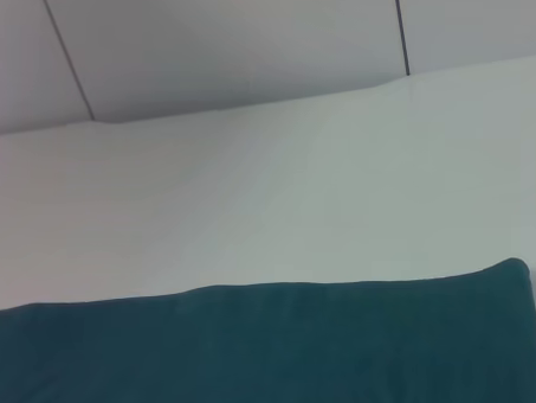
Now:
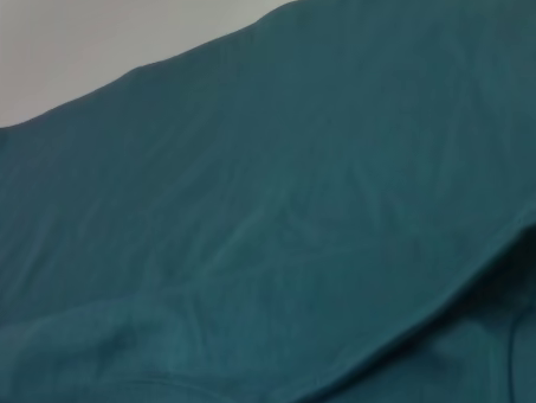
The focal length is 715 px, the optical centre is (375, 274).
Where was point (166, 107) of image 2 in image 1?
[59, 359]
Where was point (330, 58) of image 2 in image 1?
[253, 356]
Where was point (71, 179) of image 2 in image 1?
out of view
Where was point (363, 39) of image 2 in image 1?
[291, 345]
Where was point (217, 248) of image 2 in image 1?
out of view
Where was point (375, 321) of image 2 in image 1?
out of view
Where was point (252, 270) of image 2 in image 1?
out of view
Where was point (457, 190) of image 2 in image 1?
out of view
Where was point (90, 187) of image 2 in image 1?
out of view
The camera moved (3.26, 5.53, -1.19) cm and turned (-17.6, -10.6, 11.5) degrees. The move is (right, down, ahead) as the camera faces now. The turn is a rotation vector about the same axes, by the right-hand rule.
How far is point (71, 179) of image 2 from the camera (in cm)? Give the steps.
In image 1: out of view, so can't triangulate
Estimated depth: about 51.7 cm
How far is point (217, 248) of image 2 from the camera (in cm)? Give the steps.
In image 1: out of view, so can't triangulate
Estimated depth: about 38.8 cm
